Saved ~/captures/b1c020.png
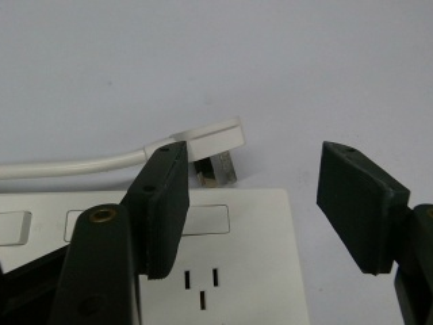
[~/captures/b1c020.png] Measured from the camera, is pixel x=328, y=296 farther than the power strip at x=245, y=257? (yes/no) yes
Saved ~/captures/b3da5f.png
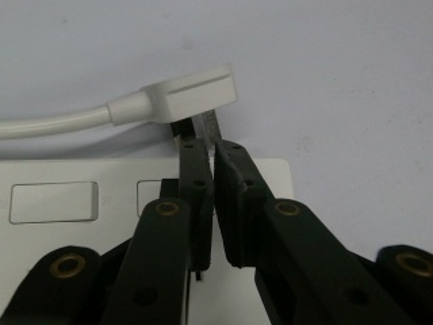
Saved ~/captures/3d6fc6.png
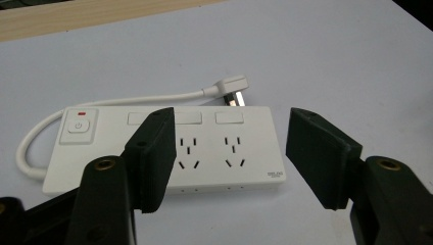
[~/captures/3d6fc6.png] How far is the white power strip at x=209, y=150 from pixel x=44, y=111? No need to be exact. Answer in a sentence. That's roughly 7in.
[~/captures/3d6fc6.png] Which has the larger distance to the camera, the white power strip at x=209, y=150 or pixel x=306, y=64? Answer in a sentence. That's pixel x=306, y=64.
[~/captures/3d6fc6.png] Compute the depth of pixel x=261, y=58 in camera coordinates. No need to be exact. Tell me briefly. Roughly 12in.
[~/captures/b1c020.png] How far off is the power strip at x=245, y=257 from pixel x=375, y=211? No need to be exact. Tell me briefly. Around 3in, point to point.
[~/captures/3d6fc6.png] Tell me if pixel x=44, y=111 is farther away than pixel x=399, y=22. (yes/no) no
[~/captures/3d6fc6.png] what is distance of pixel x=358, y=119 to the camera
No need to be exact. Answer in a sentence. It's about 11in away.
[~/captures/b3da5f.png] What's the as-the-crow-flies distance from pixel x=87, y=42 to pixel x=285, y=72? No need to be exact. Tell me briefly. Straight line: 4in.
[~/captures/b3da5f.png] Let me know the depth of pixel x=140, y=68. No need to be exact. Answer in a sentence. I'd say 6in.
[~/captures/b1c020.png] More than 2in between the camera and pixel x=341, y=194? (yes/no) yes
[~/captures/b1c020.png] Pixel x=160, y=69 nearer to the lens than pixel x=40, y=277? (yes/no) no
